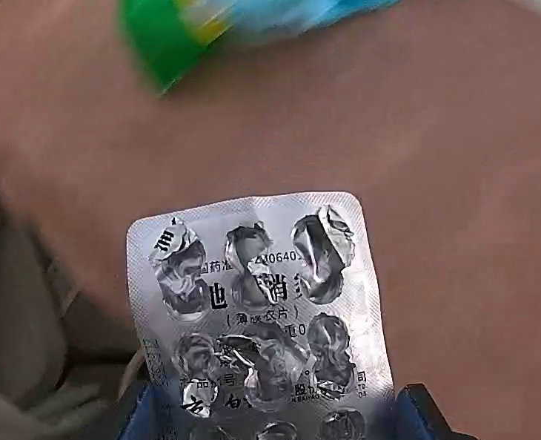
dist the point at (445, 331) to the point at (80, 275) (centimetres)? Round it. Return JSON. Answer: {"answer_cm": 22}
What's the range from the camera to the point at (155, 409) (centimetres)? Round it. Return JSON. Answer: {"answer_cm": 10}
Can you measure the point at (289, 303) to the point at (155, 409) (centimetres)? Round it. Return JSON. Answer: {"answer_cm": 4}
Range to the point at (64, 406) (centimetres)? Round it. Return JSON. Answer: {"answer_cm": 76}
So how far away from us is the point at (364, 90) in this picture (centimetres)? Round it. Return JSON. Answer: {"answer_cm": 25}
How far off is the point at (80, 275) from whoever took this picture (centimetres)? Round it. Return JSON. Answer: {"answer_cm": 27}
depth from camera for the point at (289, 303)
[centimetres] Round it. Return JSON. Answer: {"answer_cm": 11}
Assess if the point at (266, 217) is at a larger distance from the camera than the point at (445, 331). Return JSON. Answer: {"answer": false}
